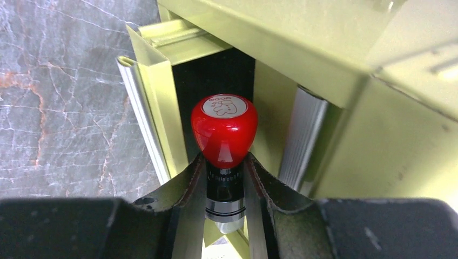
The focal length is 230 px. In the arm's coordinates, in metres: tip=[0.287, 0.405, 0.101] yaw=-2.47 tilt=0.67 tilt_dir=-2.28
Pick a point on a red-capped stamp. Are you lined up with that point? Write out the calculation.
Red-capped stamp: at (224, 129)
Where the gripper would land if it went straight down: (162, 93)
Error right in the image ≈ -0.009 m, after correcting for the viewing angle (in raw pixels, the point is right of the landing spot)
Error up in the image ≈ 0.037 m, after correcting for the viewing angle (in raw pixels, the point is below the landing spot)
Image right, in the arm's axes = (cos(yaw), sin(yaw)) = (cos(-2.47), sin(-2.47)) = (-0.783, -0.622)
Image up, in the arm's axes = (-sin(yaw), cos(yaw)) = (0.622, -0.783)
Move = error right · image right + error up · image up = -0.009 · (-0.783, -0.622) + 0.037 · (0.622, -0.783) = (0.030, -0.023) m
Goal = tip + move = (0.287, 0.405) + (0.030, -0.023) = (0.317, 0.382) m
Distance to move = √(0.030² + (-0.023)²) = 0.038 m
Lined up (within 0.02 m)? 0.038 ≥ 0.02, so no
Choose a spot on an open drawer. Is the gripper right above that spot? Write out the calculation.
Open drawer: at (154, 91)
Where the gripper would land if it went straight down: (162, 93)
Error right in the image ≈ -0.031 m
Error up in the image ≈ 0.055 m
Image right, in the arm's axes = (cos(yaw), sin(yaw)) = (cos(-2.47), sin(-2.47)) = (-0.783, -0.622)
Image up, in the arm's axes = (-sin(yaw), cos(yaw)) = (0.622, -0.783)
Move = error right · image right + error up · image up = -0.031 · (-0.783, -0.622) + 0.055 · (0.622, -0.783) = (0.058, -0.024) m
Goal = tip + move = (0.287, 0.405) + (0.058, -0.024) = (0.345, 0.381) m
Distance to move = √(0.058² + (-0.024)²) = 0.063 m
Lined up (within 0.02 m)? 0.063 ≥ 0.02, so no
